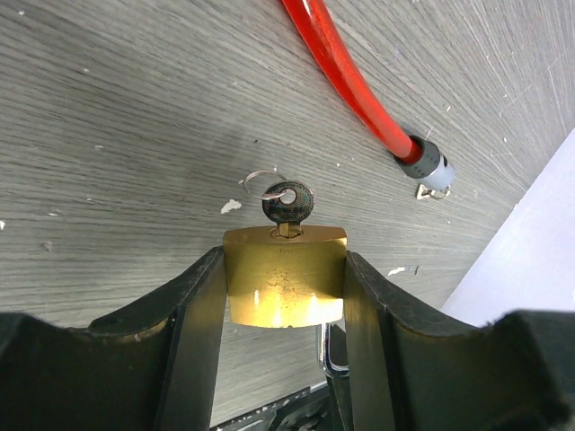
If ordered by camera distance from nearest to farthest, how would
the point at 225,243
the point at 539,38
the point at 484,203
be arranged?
the point at 225,243 < the point at 539,38 < the point at 484,203

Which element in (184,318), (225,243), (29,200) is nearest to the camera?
(184,318)

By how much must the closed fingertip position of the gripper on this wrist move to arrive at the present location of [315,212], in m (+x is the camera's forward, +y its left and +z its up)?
(0.057, -0.019, 0.020)

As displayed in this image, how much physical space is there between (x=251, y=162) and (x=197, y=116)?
3.5cm

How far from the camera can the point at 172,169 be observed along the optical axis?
13.3cm

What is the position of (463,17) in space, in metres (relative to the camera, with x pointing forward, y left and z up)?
(0.195, -0.098, 0.112)

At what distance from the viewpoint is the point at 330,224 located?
224 millimetres

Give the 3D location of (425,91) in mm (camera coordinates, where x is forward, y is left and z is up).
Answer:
(211, -83, 76)

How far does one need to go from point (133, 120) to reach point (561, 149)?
1.984ft

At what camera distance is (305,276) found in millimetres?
131

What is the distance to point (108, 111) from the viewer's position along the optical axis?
0.108 meters

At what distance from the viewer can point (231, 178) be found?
15.3 centimetres

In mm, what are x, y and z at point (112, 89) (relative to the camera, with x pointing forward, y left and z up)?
(106, 53, 39)

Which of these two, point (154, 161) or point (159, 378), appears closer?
point (159, 378)

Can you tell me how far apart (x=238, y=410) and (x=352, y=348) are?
228 millimetres

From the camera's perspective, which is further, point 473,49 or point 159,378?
point 473,49

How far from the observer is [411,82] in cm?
19.7

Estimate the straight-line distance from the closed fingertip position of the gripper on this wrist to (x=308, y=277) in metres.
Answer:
0.022

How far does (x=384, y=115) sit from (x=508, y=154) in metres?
0.274

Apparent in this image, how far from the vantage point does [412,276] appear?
0.386 m

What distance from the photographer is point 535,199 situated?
0.544 metres

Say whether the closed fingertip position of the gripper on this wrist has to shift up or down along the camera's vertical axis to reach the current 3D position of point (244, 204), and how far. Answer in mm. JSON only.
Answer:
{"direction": "up", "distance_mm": 23}

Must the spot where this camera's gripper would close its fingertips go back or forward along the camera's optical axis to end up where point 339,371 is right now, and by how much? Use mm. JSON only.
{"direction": "forward", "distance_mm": 37}

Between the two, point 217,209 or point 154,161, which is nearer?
point 154,161

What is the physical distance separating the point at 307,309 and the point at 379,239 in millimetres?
163

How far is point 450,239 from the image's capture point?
0.403 meters

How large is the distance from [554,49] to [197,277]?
361 millimetres
